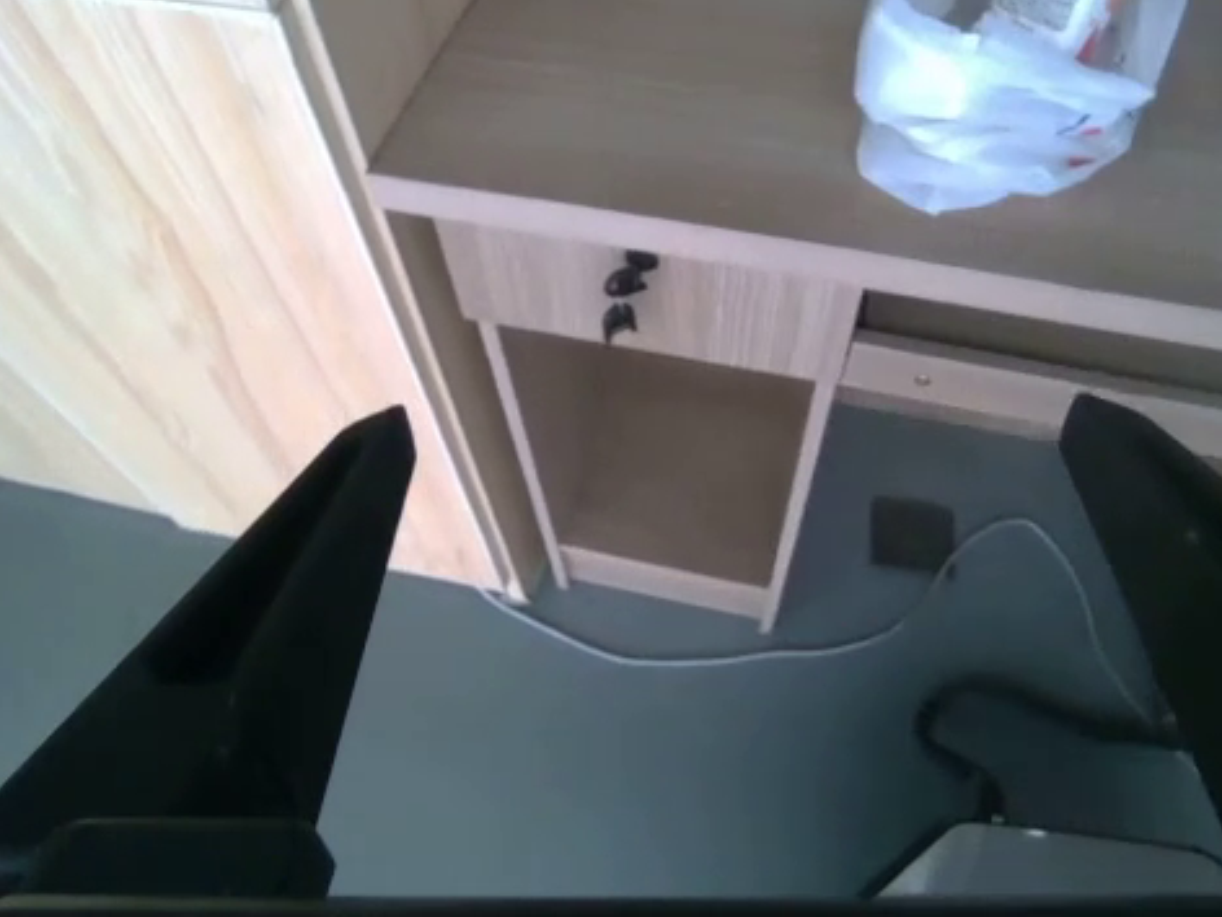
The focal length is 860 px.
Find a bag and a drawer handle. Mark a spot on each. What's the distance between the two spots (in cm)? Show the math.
Bag: pixel (1003, 117), depth ≈ 47.8 cm
Drawer handle: pixel (622, 283), depth ≈ 56.0 cm
Difference in the image plane ≈ 22.8 cm
Depth difference = 56.0 - 47.8 = 8.2 cm
Distance = √(difference in the image plane² + depth difference²) = √(22.8² + 8.2²) = 24.2 cm
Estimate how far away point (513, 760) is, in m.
1.057
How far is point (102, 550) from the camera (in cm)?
117.0
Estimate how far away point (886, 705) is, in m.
1.088
